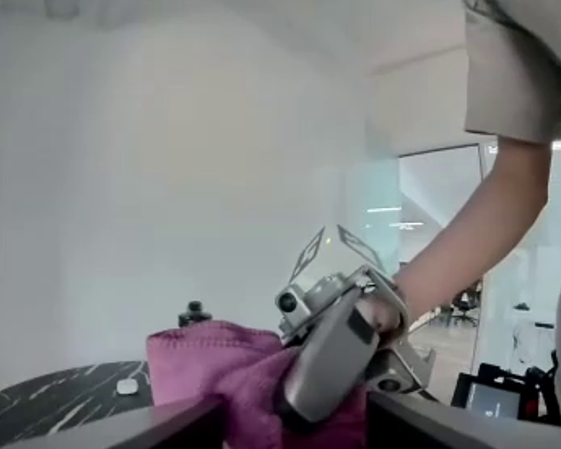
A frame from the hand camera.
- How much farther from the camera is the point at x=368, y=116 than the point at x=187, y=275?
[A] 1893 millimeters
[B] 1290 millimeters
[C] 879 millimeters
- B
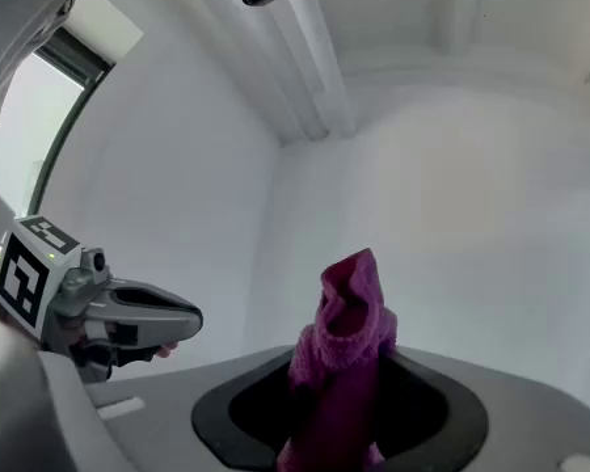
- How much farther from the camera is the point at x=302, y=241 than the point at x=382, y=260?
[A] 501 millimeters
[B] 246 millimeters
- B
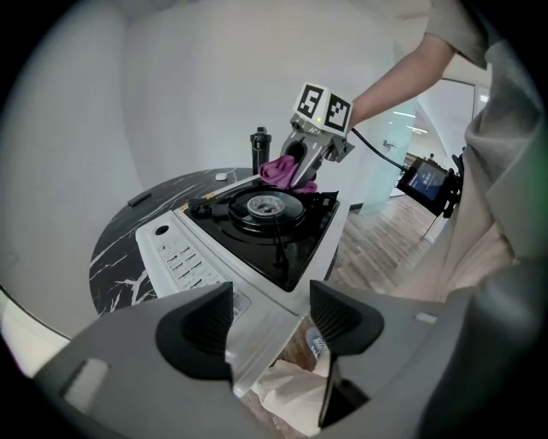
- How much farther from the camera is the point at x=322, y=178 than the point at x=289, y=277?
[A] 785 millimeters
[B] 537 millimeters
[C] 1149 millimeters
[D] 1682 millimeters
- C
